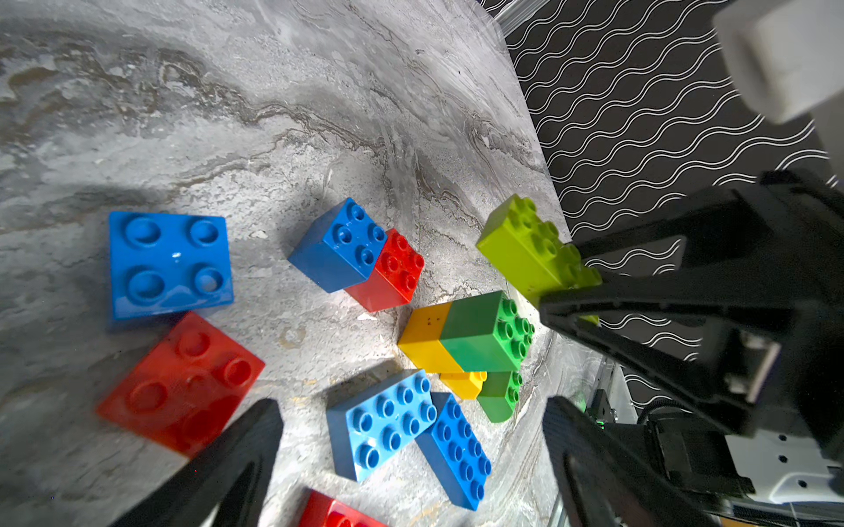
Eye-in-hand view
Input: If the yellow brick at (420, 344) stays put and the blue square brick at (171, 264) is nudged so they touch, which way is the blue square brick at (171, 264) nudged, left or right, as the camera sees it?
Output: right
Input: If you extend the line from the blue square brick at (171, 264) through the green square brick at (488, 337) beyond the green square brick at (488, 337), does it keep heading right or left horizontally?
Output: right
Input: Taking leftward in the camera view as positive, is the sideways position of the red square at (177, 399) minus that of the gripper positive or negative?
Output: positive
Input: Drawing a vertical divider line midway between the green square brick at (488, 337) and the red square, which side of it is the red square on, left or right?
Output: left
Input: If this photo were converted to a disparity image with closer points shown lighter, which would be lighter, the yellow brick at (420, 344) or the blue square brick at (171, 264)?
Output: the blue square brick
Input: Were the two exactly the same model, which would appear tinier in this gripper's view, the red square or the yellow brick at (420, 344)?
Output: the yellow brick
